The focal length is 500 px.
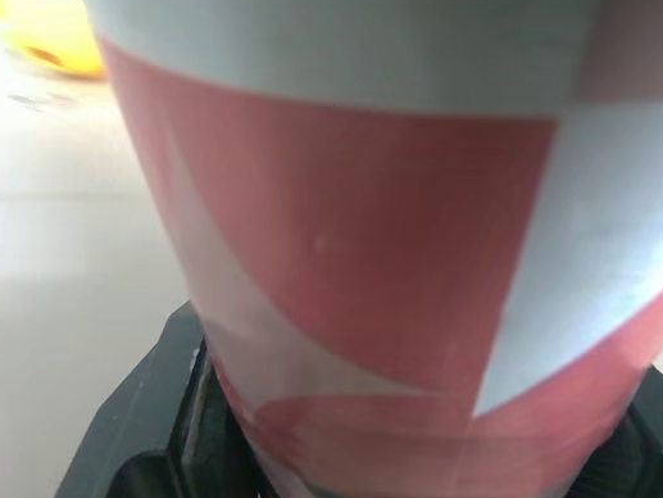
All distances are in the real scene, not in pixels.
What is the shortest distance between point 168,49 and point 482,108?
2.7cm

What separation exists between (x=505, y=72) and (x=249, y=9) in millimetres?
20

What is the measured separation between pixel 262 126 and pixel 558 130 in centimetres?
2.4

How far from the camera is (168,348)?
0.225 ft

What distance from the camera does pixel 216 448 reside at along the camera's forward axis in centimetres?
6.0

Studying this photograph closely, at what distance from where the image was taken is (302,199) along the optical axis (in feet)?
0.149

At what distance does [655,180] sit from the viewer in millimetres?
43

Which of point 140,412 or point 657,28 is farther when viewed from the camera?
point 140,412

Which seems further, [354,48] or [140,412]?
[140,412]

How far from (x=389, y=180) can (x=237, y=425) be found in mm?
40

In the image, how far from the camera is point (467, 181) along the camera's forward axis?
42 mm

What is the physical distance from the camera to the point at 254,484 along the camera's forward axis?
0.070 meters

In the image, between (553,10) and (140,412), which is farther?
(140,412)

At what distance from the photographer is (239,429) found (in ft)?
0.214

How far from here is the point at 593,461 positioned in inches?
2.62

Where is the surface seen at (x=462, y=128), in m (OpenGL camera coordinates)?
(0.010, 0.009, -0.039)

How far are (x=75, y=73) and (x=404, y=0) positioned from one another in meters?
0.282

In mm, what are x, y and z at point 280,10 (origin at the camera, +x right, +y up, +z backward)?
(-4, 18, -38)

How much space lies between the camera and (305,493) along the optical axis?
2.43 inches

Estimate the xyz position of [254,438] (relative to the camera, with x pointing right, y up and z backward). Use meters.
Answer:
(-0.010, -0.024, -0.063)
